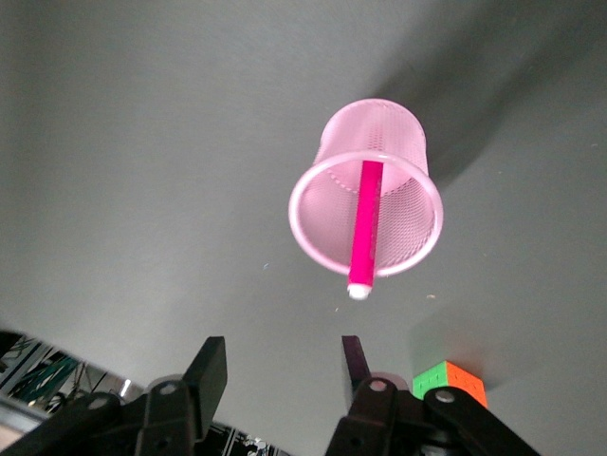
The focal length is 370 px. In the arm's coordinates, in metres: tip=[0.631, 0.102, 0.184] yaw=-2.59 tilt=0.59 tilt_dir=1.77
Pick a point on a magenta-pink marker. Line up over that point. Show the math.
Magenta-pink marker: pixel (365, 229)
Where the gripper would land: (333, 207)
Gap right in the image ≈ 0.027 m
Gap up in the image ≈ 0.009 m (as if seen from straight overhead; perspective puts the point's pixel below the landing spot)
Image right, in the arm's axes = (cos(yaw), sin(yaw)) = (cos(-2.59), sin(-2.59)) = (-0.852, -0.524)
Image up, in the arm's axes = (-sin(yaw), cos(yaw)) = (0.524, -0.852)
Move = gap right × image right + gap up × image up = 0.027 × (-0.852, -0.524) + 0.009 × (0.524, -0.852) = (-0.018, -0.022) m
Target = tip + move = (0.631, 0.102) + (-0.018, -0.022) = (0.613, 0.080) m
Distance to move = √((-0.018)² + (-0.022)²) = 0.028 m
Lined up before moving (within 0.02 m)? 0.028 ≥ 0.02, so no
